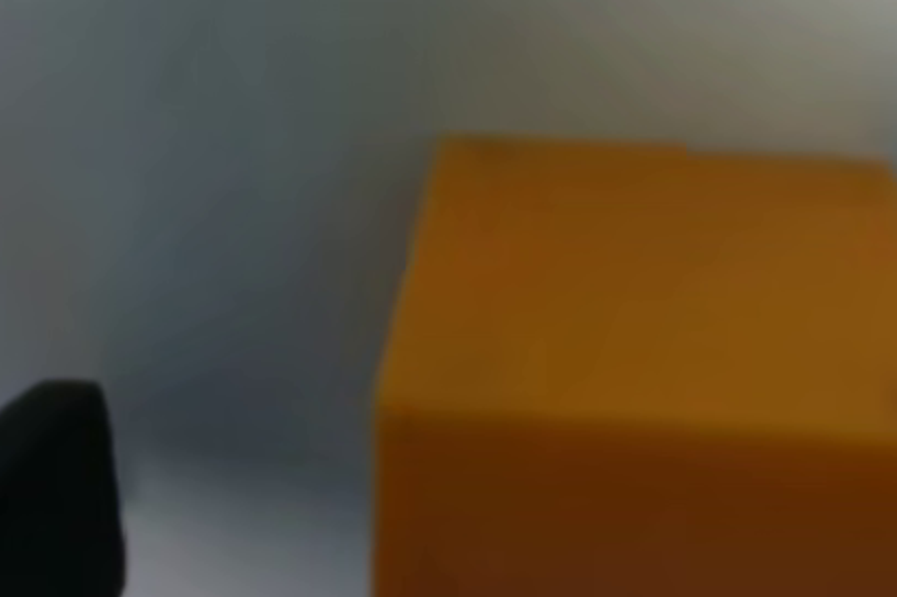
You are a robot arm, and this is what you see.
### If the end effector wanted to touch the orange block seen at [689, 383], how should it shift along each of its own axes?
0.6 cm right; 2.2 cm up; 2.4 cm back

